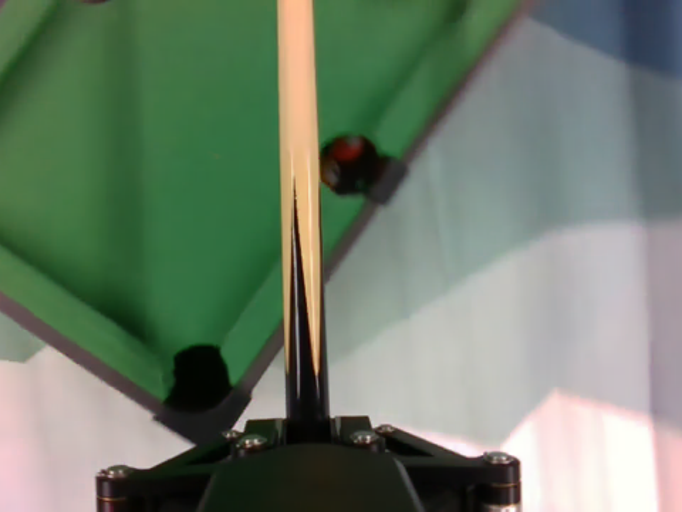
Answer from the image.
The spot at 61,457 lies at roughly 0.408 metres from the camera.
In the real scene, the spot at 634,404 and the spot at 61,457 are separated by 0.377 metres, point to point.
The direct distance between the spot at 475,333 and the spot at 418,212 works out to 0.088 metres.
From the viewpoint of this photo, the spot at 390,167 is 0.342 metres away.
